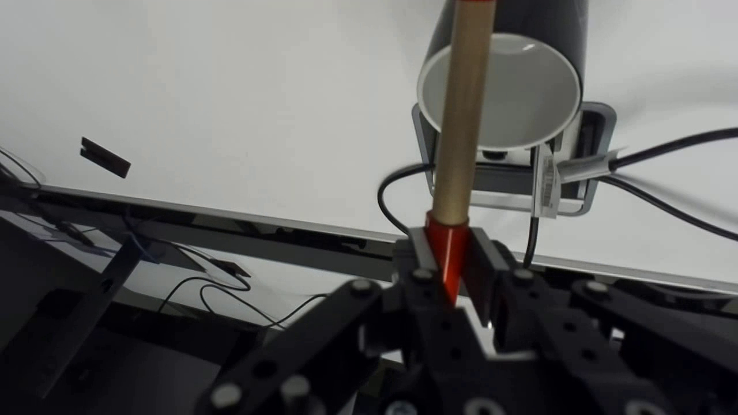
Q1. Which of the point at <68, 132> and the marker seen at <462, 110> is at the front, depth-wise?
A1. The marker seen at <462, 110>.

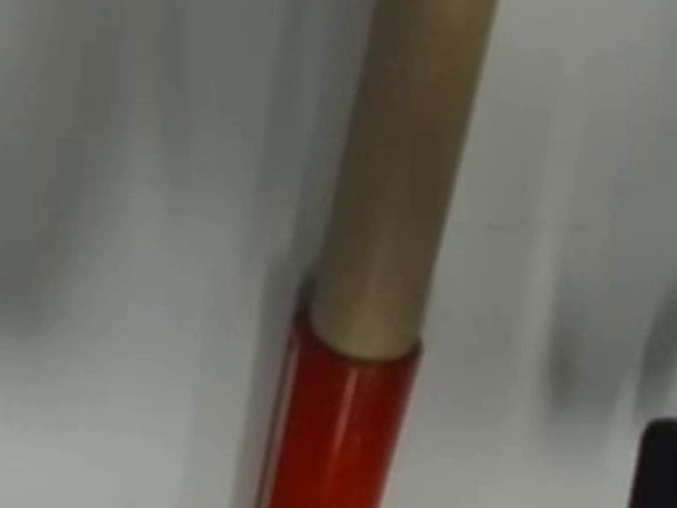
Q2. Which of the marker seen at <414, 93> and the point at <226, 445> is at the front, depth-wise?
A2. The marker seen at <414, 93>.

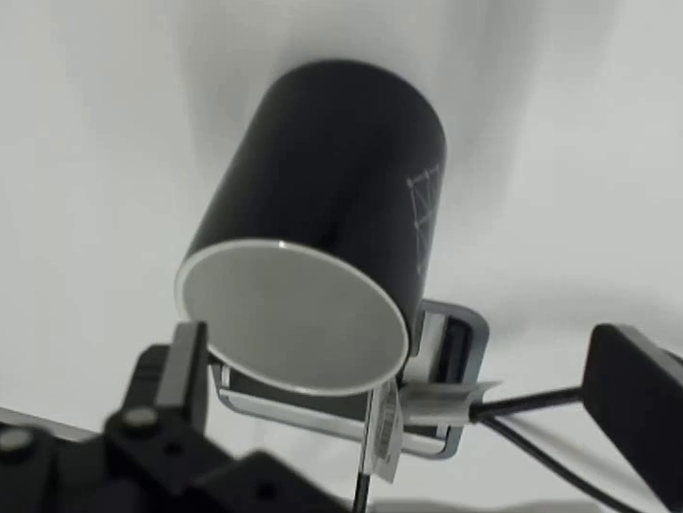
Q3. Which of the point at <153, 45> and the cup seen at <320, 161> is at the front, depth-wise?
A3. The cup seen at <320, 161>.

